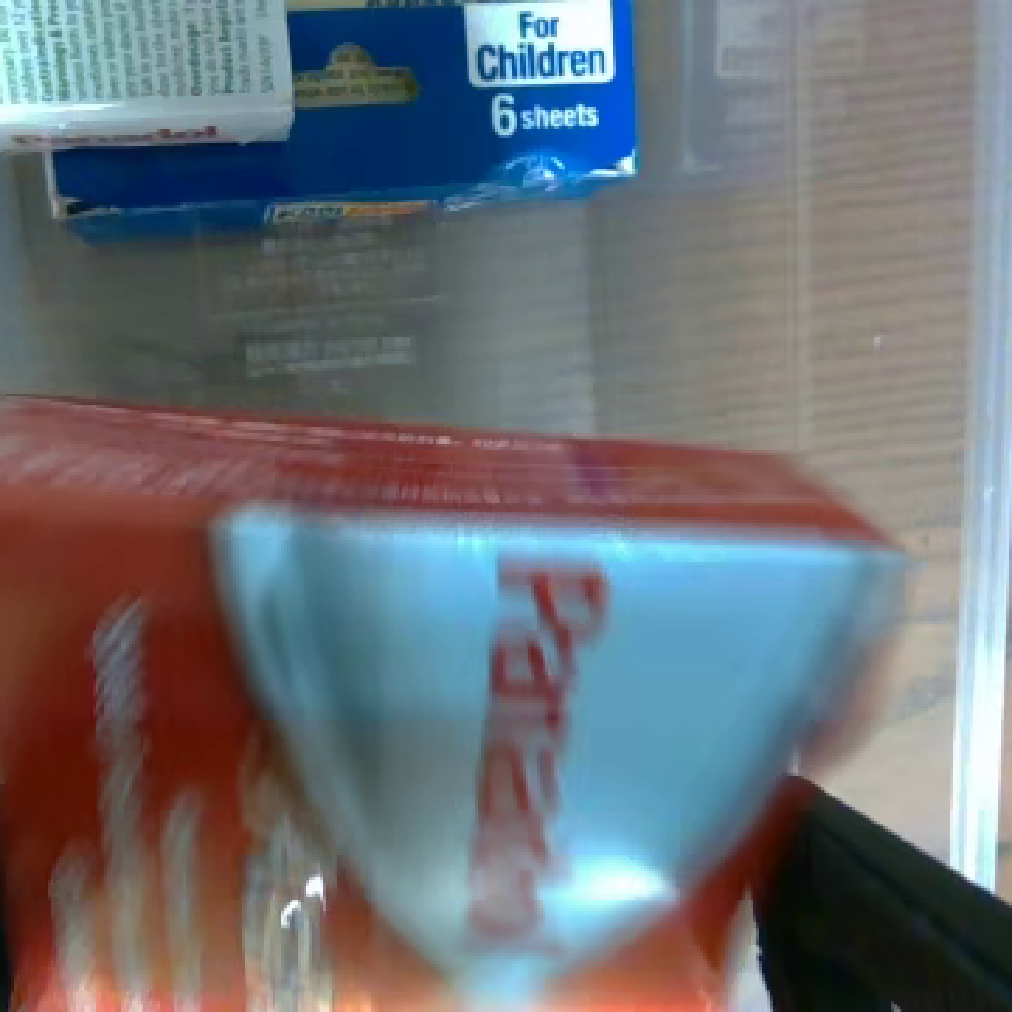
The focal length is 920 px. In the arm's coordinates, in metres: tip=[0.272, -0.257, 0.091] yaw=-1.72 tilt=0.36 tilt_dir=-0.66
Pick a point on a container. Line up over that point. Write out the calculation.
Container: pixel (763, 305)
Going straight down, the gripper lands at: (280, 600)
Offset right in the image ≈ 0.105 m
Offset up in the image ≈ 0.064 m
Image right, in the arm's axes = (cos(yaw), sin(yaw)) = (cos(-1.72), sin(-1.72)) = (-0.149, -0.989)
Image up, in the arm's axes = (-sin(yaw), cos(yaw)) = (0.989, -0.149)
Move = offset right · image right + offset up · image up = 0.105 · (-0.149, -0.989) + 0.064 · (0.989, -0.149) = (0.048, -0.113) m
Target = tip + move = (0.272, -0.257) + (0.048, -0.113) = (0.320, -0.370) m
Length of the move = √(0.048² + (-0.113)²) = 0.123 m
Lined up before the move (within 0.02 m)? 0.123 ≥ 0.02, so no
